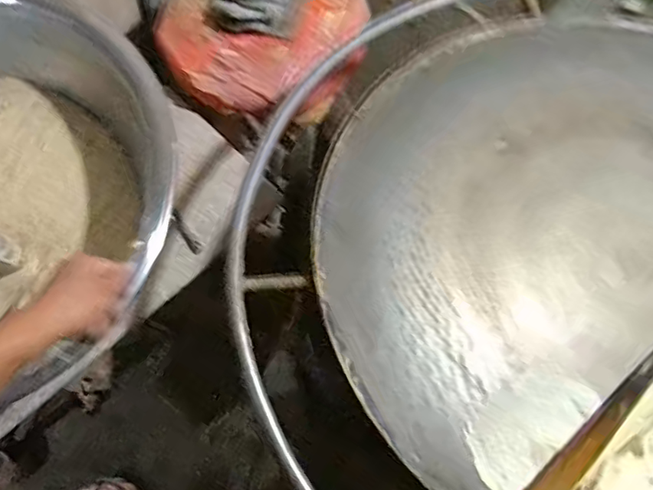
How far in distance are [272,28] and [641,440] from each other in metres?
0.698

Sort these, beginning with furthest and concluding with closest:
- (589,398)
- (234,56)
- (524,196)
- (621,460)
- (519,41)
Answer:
(234,56), (519,41), (524,196), (589,398), (621,460)

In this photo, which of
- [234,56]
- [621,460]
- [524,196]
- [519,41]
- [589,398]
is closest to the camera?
[621,460]

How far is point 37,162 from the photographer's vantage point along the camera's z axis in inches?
30.24

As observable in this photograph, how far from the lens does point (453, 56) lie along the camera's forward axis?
0.739m

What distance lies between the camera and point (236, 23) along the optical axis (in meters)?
0.863

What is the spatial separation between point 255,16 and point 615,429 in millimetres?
701

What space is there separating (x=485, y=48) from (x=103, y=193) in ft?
1.728

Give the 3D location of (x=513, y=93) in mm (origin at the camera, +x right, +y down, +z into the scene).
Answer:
(201, -170, 718)

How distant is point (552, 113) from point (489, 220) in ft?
0.536

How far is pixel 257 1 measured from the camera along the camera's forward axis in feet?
2.844

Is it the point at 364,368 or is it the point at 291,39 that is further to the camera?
the point at 291,39

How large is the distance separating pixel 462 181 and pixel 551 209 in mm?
99

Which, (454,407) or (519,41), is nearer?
(454,407)

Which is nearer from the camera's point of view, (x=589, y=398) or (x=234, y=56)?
(x=589, y=398)

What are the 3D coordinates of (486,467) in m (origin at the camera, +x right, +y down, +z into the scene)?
(0.139, 0.204, 0.534)

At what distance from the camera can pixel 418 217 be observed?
0.629 metres

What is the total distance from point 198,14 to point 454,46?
382mm

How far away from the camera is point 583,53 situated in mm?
776

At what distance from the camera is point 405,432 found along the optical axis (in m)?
0.530

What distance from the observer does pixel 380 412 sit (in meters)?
0.535

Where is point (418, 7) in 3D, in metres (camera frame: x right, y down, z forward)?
(0.107, -0.307, 0.800)

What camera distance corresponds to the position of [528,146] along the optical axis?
0.694m
